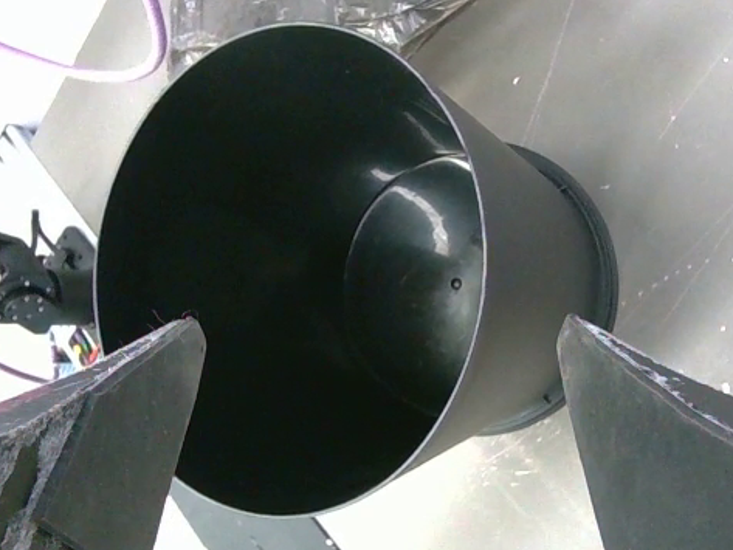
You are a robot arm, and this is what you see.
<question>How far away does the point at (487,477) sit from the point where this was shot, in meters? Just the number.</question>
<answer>0.47</answer>
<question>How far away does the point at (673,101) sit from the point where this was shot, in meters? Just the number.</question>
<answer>0.42</answer>
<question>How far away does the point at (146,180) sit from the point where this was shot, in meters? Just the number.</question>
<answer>0.33</answer>
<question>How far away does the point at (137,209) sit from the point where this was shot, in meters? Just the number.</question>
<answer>0.33</answer>
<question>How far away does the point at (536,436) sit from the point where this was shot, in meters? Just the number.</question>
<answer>0.45</answer>
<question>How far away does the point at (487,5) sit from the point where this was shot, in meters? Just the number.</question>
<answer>0.49</answer>
